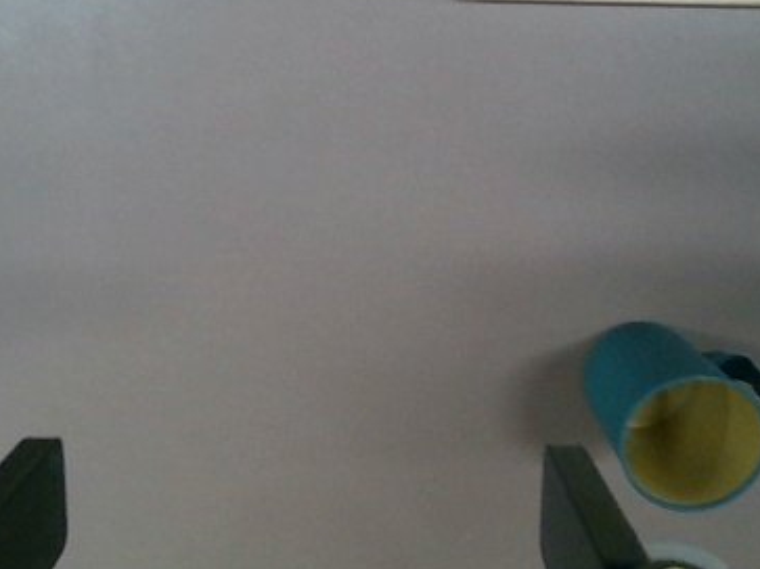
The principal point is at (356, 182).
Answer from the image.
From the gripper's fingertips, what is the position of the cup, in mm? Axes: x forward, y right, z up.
(356, 227, -90)
